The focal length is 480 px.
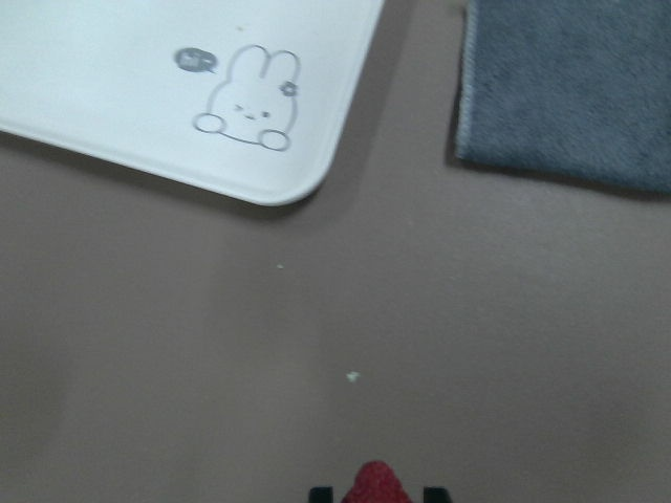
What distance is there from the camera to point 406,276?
258 mm

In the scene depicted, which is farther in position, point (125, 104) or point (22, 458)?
point (125, 104)

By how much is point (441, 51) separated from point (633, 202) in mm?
135

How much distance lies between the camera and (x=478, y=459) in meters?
0.23

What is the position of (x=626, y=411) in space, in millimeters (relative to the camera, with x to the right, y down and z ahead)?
(139, 77, 232)

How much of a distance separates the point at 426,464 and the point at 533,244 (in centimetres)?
12.4

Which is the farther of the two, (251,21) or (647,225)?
(251,21)

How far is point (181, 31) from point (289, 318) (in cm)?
19.5

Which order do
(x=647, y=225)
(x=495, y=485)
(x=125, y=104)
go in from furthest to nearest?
(x=125, y=104), (x=647, y=225), (x=495, y=485)

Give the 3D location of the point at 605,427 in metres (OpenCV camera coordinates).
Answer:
(0.128, 0.085, 0.231)

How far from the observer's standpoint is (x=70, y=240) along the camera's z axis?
0.28 meters

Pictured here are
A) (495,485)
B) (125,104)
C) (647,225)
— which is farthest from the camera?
(125,104)

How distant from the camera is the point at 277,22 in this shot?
30.0 cm

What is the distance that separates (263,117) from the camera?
0.29 m

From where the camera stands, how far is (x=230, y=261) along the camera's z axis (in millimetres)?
270

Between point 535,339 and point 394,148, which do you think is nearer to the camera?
point 535,339

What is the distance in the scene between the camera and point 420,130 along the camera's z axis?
0.28 metres

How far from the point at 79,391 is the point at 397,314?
0.18 m

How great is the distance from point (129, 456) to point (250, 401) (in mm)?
69

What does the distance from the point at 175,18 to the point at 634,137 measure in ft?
0.92

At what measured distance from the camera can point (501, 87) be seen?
266mm

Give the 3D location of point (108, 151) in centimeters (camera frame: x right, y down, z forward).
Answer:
(-13.6, -5.9, 28.8)

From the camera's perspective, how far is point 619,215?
0.832ft
